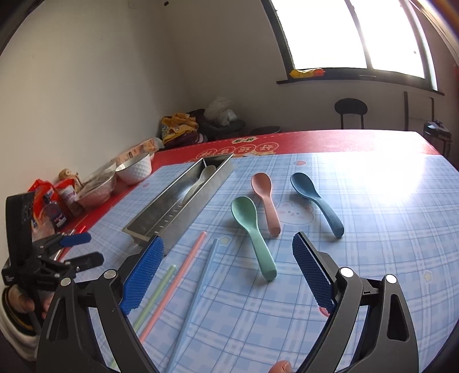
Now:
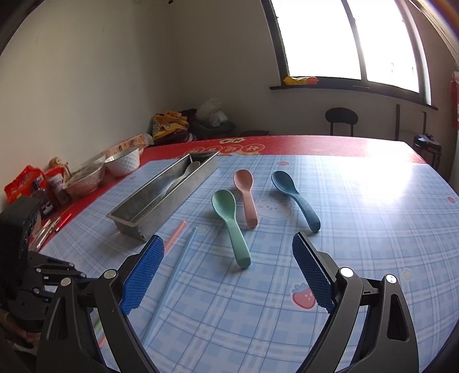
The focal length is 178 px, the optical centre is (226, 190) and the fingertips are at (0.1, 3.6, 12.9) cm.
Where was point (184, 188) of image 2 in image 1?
[202, 195]
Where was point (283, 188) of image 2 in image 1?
[303, 191]
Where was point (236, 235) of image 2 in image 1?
[260, 245]
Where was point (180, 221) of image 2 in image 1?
[200, 232]
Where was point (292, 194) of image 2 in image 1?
[313, 197]
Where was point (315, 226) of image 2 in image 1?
[339, 231]
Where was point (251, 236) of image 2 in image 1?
[275, 245]
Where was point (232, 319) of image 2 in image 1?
[261, 333]
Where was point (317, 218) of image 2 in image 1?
[340, 223]
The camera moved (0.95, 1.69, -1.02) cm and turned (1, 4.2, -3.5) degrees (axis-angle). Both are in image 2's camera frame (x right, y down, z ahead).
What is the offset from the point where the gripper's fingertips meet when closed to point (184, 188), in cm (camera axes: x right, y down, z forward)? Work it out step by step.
Same point in image 1: (202, 195)
Lens distortion: small
Without the rotation = (202, 195) rotated by (-1, -4.2, 3.5) degrees = (188, 196)
Shift in y = 196 - 188 = 8 px, too small to triangulate
Depth ≈ 32.5 cm
Right of the camera = (x - centre x) · depth / focal length = (184 - 226) · 32.5 / 178 = -7.7 cm
Down from the camera = (y - centre y) · depth / focal length = (188 - 190) · 32.5 / 178 = -0.4 cm
Offset = (right, down, depth) - fingertips = (-7.7, -0.4, 32.5) - (0.1, 3.6, 12.9) = (-7.8, -4.0, 19.6) cm
Would closing now pinch that exact spot? no
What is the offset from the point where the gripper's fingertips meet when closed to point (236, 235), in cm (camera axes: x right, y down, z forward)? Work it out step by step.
Same point in image 1: (260, 245)
Lens distortion: too large to triangulate
Depth ≈ 20.6 cm
Right of the camera ≈ 1.3 cm
Down from the camera ≈ 5.3 cm
Offset = (right, down, depth) - fingertips = (1.3, 5.3, 20.6) - (0.1, 3.6, 12.9) = (1.2, 1.7, 7.7) cm
Would closing now pinch that exact spot? no
